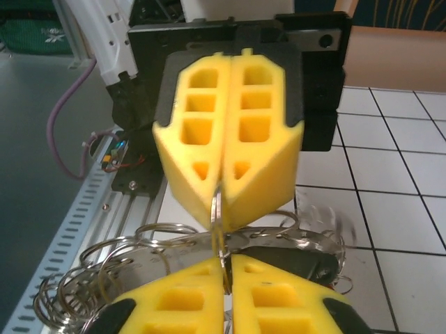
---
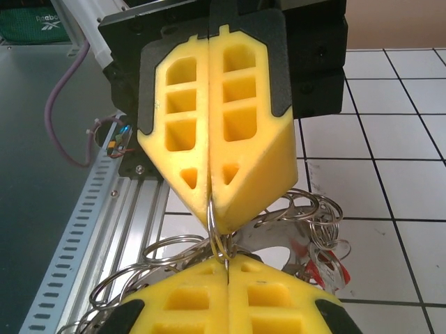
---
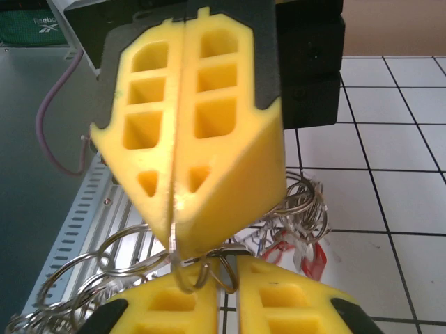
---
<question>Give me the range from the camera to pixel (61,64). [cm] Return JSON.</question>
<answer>{"answer_cm": 62}</answer>
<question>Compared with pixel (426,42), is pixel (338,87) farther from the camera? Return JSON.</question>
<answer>{"answer": false}</answer>
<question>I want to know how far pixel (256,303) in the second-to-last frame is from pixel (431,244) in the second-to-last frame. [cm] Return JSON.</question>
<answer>{"answer_cm": 36}</answer>
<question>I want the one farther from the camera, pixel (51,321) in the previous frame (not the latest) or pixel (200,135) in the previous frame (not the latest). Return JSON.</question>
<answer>{"answer": "pixel (51,321) in the previous frame (not the latest)"}</answer>
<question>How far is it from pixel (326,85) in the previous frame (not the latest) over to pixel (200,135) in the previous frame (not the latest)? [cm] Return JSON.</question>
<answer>{"answer_cm": 8}</answer>
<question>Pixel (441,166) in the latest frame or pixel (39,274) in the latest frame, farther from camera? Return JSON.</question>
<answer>{"answer": "pixel (441,166) in the latest frame"}</answer>
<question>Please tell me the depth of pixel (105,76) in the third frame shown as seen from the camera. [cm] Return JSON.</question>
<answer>{"answer_cm": 8}</answer>
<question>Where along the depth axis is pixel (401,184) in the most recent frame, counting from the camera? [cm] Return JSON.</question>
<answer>{"answer_cm": 39}</answer>
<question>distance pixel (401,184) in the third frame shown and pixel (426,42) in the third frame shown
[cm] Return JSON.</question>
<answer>{"answer_cm": 41}</answer>
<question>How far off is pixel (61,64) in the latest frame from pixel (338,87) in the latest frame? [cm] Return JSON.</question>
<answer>{"answer_cm": 68}</answer>
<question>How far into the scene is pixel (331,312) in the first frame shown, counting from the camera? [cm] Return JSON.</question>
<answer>{"answer_cm": 6}</answer>
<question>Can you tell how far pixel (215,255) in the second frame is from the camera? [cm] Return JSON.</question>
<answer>{"answer_cm": 8}</answer>
